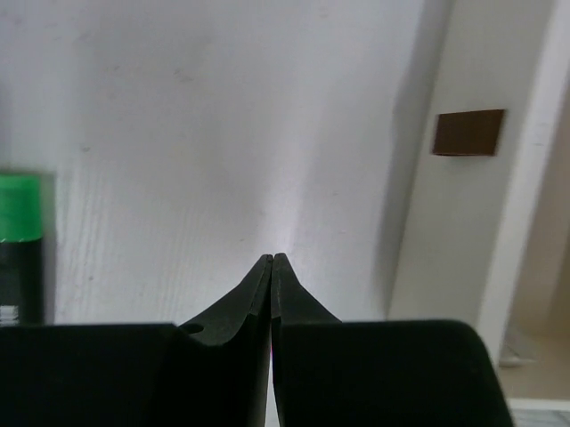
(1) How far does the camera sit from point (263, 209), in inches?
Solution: About 8.1 in.
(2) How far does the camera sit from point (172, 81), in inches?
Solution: About 7.3 in.
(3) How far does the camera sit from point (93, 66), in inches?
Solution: About 7.0 in.
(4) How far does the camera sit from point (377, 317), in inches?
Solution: About 9.0 in.
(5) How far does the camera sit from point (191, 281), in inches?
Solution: About 8.1 in.
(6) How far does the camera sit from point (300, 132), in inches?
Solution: About 7.9 in.
